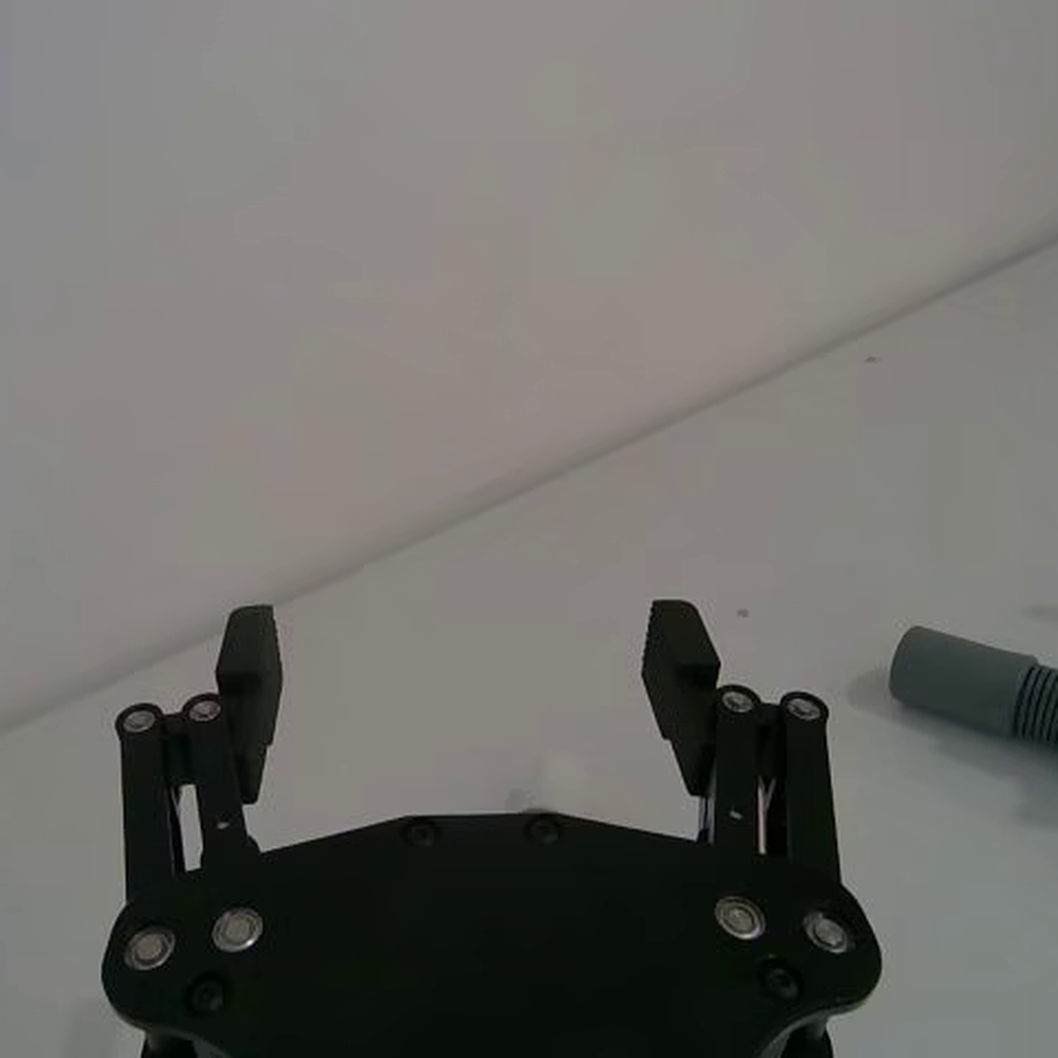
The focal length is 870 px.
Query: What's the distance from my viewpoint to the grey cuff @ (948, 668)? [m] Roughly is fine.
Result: 0.28 m
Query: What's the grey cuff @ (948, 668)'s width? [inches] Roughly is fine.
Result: 1 in
